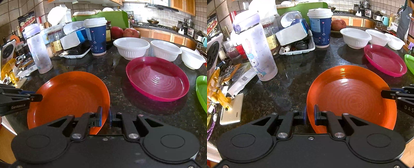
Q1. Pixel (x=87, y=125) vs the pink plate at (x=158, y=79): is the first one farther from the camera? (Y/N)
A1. N

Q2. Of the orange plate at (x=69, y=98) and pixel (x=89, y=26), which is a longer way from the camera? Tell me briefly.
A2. Pixel (x=89, y=26) is deeper.

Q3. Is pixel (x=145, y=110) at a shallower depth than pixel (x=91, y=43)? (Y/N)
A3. Y

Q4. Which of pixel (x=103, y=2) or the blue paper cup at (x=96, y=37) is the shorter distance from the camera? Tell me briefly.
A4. The blue paper cup at (x=96, y=37), it seems.

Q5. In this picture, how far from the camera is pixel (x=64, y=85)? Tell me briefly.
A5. I'd say 0.213 m.

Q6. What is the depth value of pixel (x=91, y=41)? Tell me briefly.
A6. I'd say 0.336 m.

